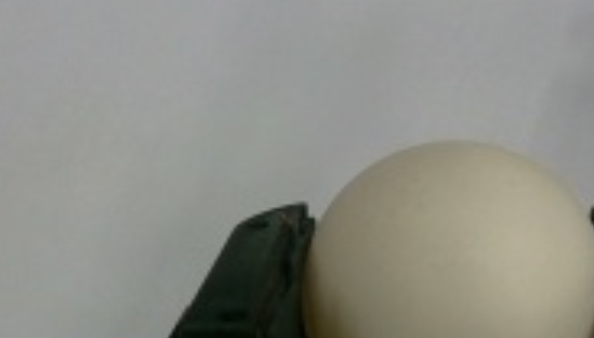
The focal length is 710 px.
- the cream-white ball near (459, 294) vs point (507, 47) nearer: The cream-white ball near (459, 294)
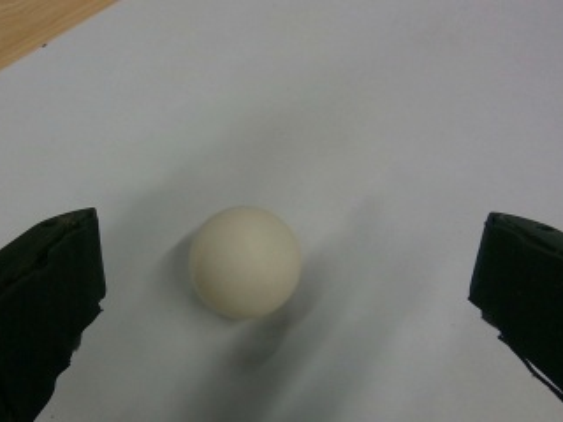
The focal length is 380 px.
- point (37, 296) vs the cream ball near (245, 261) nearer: Point (37, 296)
